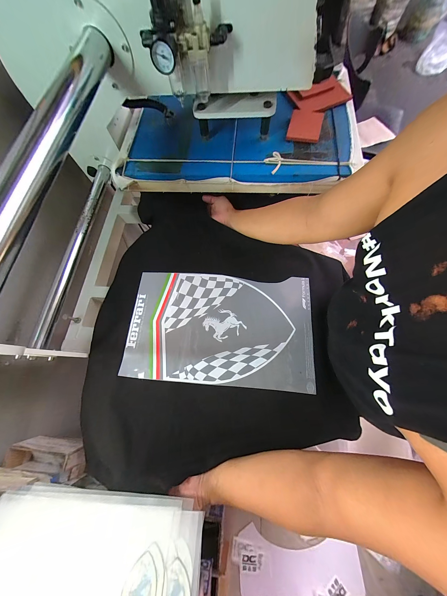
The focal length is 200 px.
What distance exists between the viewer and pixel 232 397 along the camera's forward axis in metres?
0.43

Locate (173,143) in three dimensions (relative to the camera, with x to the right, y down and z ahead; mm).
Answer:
(-140, -433, 562)

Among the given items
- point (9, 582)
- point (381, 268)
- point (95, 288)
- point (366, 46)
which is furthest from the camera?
point (366, 46)

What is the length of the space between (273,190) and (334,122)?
9.33 inches

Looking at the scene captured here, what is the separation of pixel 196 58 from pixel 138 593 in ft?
2.69

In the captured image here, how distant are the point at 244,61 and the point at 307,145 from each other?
212 millimetres

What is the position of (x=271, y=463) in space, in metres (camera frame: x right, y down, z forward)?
(0.078, 0.268, 0.325)

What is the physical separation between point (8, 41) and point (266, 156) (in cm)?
56.7

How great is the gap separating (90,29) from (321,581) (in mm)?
1174

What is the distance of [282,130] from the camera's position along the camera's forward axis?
0.54 meters

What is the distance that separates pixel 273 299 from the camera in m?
0.49

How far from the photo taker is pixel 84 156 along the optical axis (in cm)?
58.4

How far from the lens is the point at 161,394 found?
1.429ft

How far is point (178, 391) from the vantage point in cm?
43.7

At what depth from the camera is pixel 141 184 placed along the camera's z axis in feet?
1.71

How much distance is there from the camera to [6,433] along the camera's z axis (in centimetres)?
60.0

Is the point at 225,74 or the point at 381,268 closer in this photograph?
the point at 381,268

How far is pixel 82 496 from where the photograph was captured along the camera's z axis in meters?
0.35

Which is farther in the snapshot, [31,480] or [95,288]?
[95,288]

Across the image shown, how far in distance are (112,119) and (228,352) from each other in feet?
2.12

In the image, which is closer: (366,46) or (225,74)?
(225,74)

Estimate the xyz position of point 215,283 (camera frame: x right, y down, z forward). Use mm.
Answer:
(-20, -37, 517)

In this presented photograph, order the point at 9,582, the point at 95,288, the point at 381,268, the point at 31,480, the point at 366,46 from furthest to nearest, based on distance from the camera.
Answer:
1. the point at 366,46
2. the point at 95,288
3. the point at 31,480
4. the point at 9,582
5. the point at 381,268
